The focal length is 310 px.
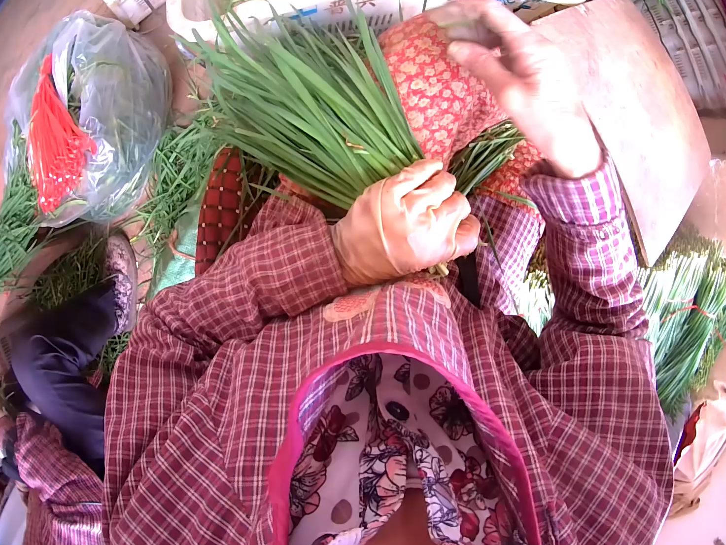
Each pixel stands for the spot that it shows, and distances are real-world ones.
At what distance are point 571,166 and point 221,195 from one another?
392mm

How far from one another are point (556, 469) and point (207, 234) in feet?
1.507

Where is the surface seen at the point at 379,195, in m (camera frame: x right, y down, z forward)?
(0.012, -0.055, 0.211)

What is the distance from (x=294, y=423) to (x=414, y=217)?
154mm

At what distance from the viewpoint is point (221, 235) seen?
15.35 inches

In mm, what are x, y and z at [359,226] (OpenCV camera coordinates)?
(-3, -34, 226)

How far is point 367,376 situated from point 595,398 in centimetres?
17.8

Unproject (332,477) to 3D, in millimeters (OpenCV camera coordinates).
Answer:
(-16, 100, 124)

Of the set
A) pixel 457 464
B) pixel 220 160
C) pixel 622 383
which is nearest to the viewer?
pixel 457 464

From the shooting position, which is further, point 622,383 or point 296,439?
point 622,383

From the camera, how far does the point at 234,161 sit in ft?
1.204

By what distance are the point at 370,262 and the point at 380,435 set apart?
132 mm

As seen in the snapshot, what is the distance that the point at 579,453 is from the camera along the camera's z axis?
0.127 m

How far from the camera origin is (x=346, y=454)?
0.452ft

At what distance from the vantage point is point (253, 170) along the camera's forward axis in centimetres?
37.8

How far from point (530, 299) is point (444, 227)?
1.305 feet

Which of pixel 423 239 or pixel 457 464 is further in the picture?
pixel 423 239

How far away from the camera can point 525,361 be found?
0.946 ft

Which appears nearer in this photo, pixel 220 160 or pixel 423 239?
pixel 423 239

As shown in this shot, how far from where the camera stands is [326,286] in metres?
0.250

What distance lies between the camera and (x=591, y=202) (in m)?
0.156

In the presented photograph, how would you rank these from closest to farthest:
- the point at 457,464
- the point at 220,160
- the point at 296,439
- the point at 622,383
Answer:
1. the point at 296,439
2. the point at 457,464
3. the point at 622,383
4. the point at 220,160

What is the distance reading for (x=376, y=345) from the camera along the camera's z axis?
0.114 metres
